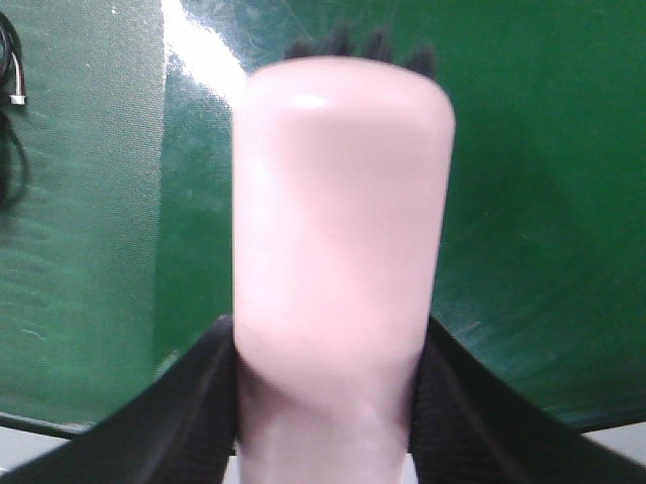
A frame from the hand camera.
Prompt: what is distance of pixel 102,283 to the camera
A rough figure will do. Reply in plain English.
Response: About 27cm from the camera.

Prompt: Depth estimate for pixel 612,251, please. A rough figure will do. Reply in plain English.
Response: Estimated at 24cm.

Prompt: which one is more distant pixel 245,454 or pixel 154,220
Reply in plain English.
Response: I'd go with pixel 154,220.

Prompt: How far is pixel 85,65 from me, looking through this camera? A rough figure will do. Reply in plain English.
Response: Looks like 25cm.

